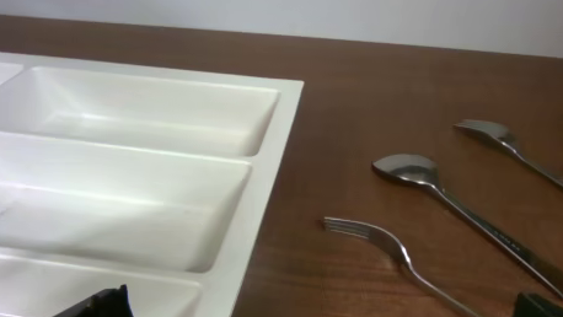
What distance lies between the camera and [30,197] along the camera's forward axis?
34.1 cm

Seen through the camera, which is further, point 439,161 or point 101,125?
point 101,125

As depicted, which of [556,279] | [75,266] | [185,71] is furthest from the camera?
[185,71]

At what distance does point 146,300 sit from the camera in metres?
0.237

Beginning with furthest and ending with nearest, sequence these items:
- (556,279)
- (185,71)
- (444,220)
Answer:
(185,71) → (444,220) → (556,279)

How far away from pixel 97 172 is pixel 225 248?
153 millimetres

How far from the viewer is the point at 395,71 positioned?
50.9 centimetres

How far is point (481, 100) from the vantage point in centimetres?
45.5

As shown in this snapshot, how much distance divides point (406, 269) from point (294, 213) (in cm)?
9.7

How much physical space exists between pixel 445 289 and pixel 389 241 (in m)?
0.052

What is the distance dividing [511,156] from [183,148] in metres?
0.318

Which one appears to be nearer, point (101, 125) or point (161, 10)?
point (101, 125)

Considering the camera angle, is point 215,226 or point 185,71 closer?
point 215,226

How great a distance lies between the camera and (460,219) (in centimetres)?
31.1

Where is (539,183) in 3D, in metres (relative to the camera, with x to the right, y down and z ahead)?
(0.234, 0.023, 0.340)

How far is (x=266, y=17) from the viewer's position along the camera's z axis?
58.8 cm

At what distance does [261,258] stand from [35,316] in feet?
0.471

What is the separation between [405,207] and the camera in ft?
1.064

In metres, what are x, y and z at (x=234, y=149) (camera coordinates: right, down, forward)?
(-0.044, -0.009, 0.387)

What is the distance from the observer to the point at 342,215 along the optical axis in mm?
319

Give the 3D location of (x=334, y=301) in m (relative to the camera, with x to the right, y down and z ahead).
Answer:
(0.036, 0.095, 0.260)

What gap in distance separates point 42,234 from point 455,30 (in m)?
0.544

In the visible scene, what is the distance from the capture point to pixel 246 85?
37.8 cm
